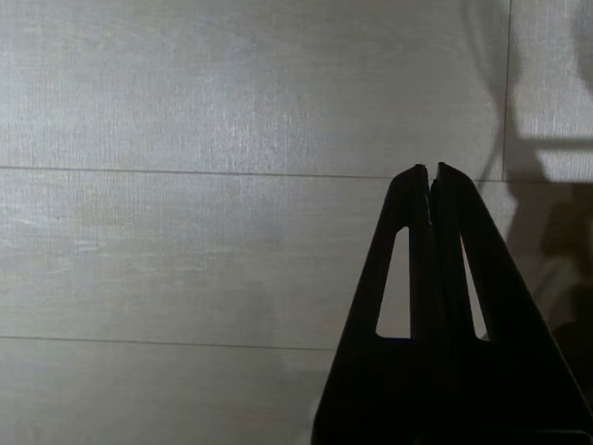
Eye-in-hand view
- the surface at column 366, row 114 distance from viewpoint: 56.6 cm.
- depth at the surface at column 333, row 299: 59.8 cm.
- the surface at column 333, row 299 / the surface at column 520, row 78 distance: 31.4 cm.
- the surface at column 274, row 255 range from camera: 60.4 cm.
- camera-to-surface at column 30, row 221 distance: 65.7 cm.
- range offset the surface at column 41, row 416 behind the surface at column 520, row 78: 15.9 cm.
- the surface at column 293, row 273 camera depth: 60.3 cm.
- distance from the surface at column 366, row 114 to the surface at column 274, row 255: 18.5 cm.
